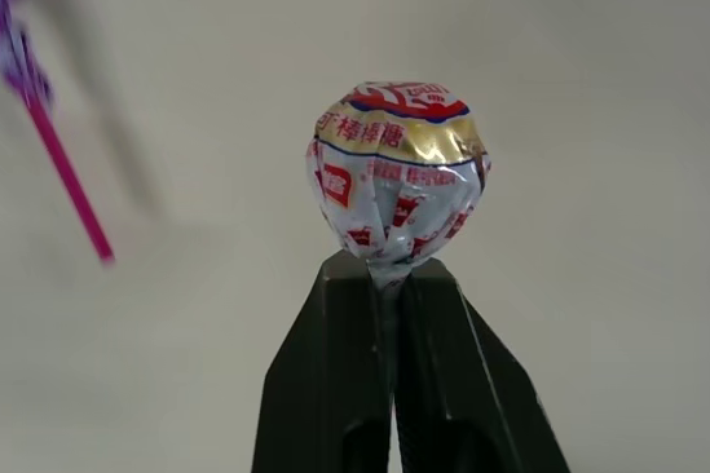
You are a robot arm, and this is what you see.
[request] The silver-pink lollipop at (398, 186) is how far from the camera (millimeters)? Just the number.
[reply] 74
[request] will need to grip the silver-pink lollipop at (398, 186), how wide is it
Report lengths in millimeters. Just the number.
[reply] 28
